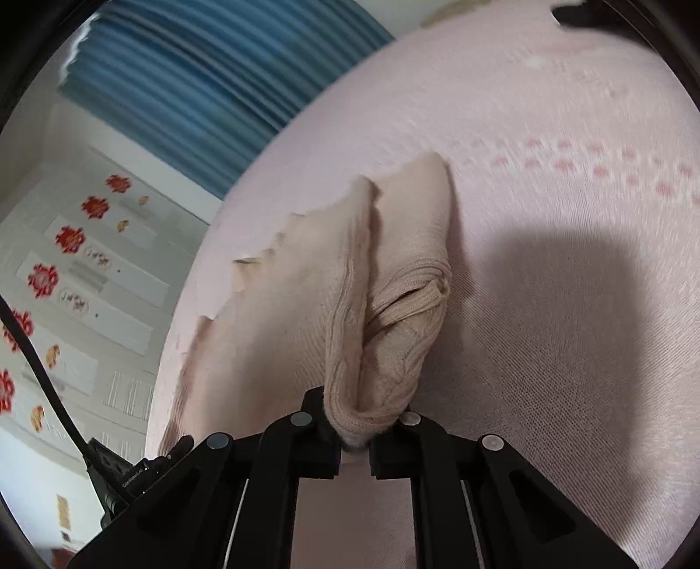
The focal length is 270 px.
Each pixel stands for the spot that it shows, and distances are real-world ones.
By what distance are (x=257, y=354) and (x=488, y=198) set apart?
21.0cm

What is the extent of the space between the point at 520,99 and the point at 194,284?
3.042ft

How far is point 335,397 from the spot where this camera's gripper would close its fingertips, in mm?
44

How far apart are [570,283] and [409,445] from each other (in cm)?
10.2

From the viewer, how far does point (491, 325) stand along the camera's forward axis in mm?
119

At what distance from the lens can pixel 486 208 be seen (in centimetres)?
15.1

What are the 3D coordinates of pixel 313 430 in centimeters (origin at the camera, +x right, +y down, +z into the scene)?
(-1.3, 4.1, 7.6)

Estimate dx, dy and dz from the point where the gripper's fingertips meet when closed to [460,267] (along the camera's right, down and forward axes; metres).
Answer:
(0.060, -0.054, 0.017)

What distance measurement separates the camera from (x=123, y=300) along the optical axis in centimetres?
129.2

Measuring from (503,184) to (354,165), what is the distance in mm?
215

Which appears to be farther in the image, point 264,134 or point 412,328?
point 264,134

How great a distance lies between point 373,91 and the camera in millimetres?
467

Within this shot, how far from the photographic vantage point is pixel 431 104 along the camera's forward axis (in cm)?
26.7

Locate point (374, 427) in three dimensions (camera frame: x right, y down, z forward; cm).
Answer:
(0.6, 4.0, 7.7)

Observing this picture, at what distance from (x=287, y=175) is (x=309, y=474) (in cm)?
57.0

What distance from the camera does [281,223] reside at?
0.395 m

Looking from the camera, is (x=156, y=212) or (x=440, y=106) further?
(x=156, y=212)

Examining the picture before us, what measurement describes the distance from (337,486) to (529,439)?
0.346ft

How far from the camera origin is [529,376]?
0.096 meters

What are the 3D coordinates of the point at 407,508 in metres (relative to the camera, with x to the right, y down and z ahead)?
(0.026, 0.100, 0.098)

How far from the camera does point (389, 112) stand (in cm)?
33.7

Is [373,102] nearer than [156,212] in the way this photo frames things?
Yes

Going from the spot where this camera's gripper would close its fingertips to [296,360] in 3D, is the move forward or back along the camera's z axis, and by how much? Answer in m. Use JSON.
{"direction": "forward", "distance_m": 0.048}

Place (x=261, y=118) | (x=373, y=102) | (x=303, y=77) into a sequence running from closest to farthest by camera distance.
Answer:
(x=373, y=102)
(x=303, y=77)
(x=261, y=118)

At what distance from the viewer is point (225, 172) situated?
1.856 metres

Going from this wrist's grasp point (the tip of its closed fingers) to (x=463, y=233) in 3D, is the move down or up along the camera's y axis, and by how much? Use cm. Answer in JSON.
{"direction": "up", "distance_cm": 7.6}

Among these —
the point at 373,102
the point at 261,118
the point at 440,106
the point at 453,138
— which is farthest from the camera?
the point at 261,118
